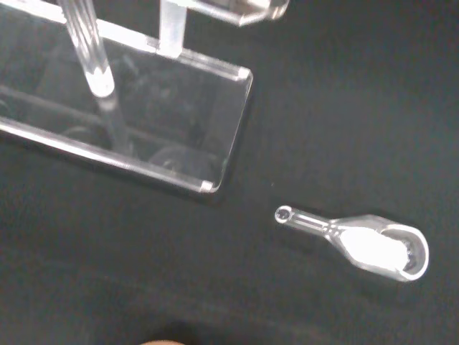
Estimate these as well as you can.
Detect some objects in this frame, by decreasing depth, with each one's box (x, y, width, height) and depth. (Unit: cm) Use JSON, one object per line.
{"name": "clear acrylic stand", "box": [0, 0, 288, 193], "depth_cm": 31.3}
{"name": "clear glass tube", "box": [275, 206, 154, 76], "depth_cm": 30.4}
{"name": "clear glass tube", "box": [58, 0, 57, 97], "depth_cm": 23.2}

